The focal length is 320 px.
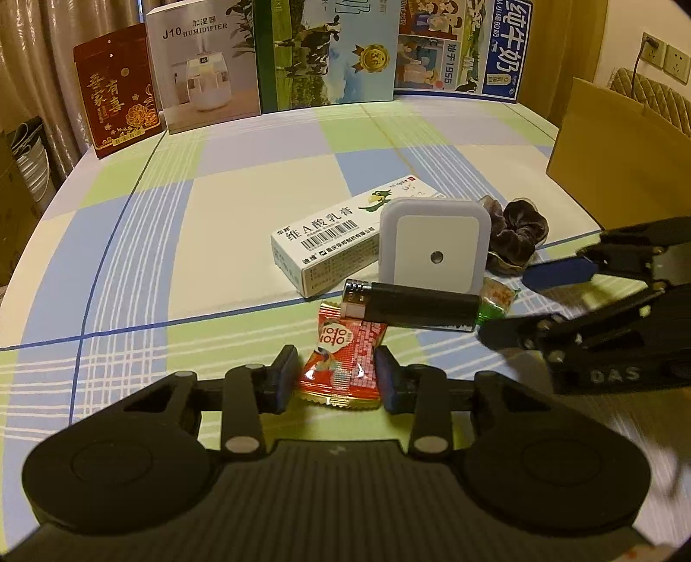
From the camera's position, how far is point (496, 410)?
70 millimetres

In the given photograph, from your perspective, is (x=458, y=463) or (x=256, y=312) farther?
(x=256, y=312)

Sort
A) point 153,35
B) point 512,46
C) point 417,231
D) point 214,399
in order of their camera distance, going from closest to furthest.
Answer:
point 214,399, point 417,231, point 153,35, point 512,46

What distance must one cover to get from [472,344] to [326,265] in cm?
9.8

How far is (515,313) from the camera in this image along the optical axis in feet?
0.622

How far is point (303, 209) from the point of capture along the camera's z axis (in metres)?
0.256

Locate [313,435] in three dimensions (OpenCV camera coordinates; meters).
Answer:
(-0.011, 0.077, 0.141)

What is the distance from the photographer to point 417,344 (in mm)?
176

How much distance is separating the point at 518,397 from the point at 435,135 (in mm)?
359

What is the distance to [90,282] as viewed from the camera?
202 millimetres

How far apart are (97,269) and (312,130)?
0.281 meters

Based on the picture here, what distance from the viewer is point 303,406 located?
0.148m

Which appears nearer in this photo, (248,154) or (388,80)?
(248,154)

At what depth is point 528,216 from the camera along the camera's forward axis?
0.671ft

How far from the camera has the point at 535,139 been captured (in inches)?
15.20

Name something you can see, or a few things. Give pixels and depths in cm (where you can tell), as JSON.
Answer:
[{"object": "checked tablecloth", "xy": [173, 242], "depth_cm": 23.0}, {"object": "humidifier box", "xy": [203, 65], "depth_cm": 32.1}, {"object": "red box", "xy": [117, 91], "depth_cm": 30.0}, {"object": "cardboard box", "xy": [605, 151]}, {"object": "red candy packet", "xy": [341, 363], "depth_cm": 14.9}]

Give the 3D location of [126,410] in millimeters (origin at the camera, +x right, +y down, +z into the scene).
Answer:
(-56, 36, 66)

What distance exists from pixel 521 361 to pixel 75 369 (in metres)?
0.283
